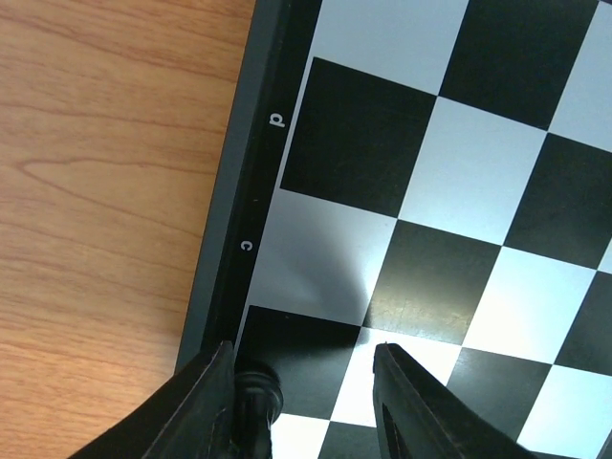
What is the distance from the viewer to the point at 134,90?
9.8 cm

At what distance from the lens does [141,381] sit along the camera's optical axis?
118 mm

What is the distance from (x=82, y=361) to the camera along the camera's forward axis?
115 millimetres

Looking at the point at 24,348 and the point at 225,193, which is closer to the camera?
the point at 225,193

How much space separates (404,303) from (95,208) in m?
0.090

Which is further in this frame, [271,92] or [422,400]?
[271,92]

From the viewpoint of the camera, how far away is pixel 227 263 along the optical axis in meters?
0.095

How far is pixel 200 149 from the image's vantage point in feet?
0.340

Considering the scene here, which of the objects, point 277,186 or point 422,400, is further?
point 277,186

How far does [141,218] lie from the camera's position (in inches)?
4.18

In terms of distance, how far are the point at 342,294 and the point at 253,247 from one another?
0.089 feet

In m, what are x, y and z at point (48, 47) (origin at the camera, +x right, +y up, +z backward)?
(-0.064, 0.047, -0.093)

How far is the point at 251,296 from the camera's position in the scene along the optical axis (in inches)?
3.86

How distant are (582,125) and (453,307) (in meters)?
0.058

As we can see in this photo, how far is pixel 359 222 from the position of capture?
9.6 centimetres

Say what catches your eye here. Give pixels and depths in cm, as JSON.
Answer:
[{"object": "board", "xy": [229, 239], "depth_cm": 9.4}]

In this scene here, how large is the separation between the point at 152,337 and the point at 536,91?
127mm

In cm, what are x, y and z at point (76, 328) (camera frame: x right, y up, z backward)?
(-6.8, -2.9, -11.2)
